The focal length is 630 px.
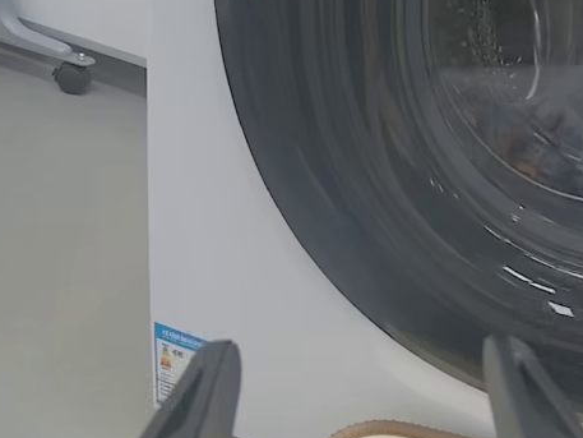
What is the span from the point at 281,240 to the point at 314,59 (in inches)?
4.90

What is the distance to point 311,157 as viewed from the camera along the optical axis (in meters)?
0.336

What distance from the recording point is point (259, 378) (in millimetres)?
465

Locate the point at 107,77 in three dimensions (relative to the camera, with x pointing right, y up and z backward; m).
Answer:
(-0.267, 0.208, -0.950)

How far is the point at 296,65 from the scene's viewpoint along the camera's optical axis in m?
0.315

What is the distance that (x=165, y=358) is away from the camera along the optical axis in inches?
19.33

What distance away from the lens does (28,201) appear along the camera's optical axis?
723 millimetres

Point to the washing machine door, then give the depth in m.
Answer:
(323, 181), 0.341 m

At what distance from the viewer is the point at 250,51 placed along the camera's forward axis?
0.316 meters

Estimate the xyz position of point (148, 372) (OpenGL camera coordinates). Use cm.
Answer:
(-12.5, -13.6, -56.0)

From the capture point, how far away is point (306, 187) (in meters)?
0.345

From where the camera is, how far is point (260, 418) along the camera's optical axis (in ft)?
1.606
